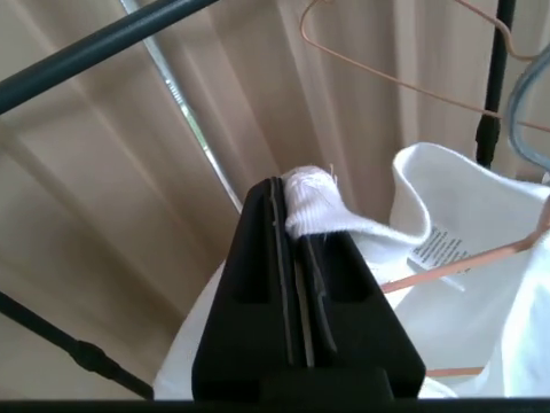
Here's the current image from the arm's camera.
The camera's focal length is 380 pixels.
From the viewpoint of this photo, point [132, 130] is 62.0 cm away.
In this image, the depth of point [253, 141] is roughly 71.7 cm.
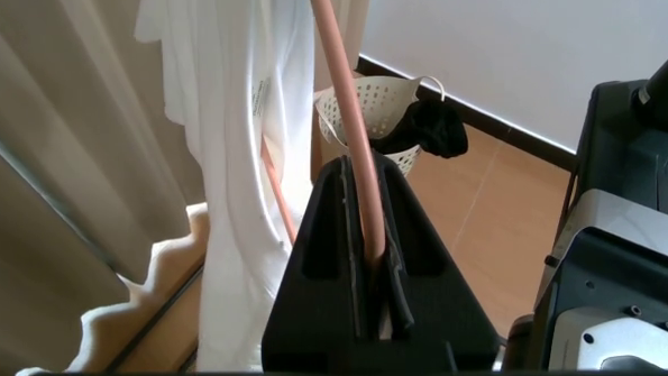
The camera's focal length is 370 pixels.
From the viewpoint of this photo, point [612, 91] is 45.4 cm away.
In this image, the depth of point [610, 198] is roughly 35.0 cm.
